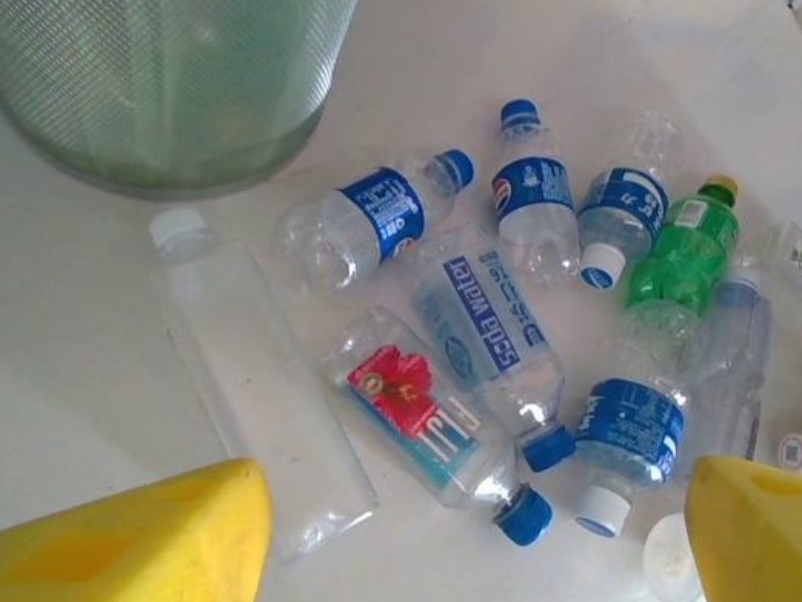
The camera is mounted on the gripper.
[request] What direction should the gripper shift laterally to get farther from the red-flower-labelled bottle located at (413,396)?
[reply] right
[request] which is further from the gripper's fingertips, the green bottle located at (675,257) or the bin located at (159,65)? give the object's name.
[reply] the green bottle
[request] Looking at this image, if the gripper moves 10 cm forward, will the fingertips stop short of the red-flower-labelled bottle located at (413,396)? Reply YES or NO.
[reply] YES
